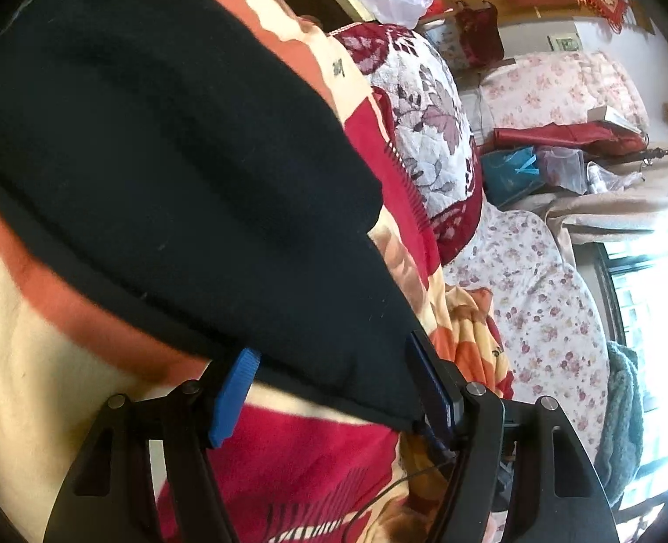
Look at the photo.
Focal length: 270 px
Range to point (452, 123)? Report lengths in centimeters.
Around 44 cm
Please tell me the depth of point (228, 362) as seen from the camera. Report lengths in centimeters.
Around 9 cm
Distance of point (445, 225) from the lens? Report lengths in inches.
Around 20 in
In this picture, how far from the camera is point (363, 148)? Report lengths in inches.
Around 11 in
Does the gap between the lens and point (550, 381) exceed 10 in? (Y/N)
Y
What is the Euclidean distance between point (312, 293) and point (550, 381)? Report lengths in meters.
Around 0.65 m
